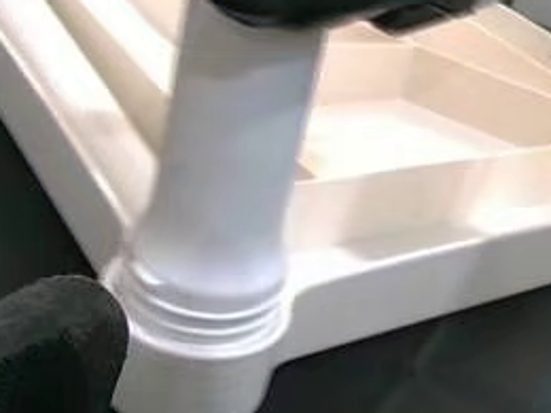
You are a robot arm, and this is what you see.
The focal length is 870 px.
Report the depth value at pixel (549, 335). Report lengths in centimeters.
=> Approx. 35 cm.
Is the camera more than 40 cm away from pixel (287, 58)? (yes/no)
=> No.
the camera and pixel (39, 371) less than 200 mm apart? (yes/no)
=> Yes.
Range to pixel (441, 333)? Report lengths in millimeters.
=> Approx. 338 mm.
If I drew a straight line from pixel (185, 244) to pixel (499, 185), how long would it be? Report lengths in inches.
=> Approx. 8 in.
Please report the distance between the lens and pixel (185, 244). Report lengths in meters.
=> Approx. 0.24 m.
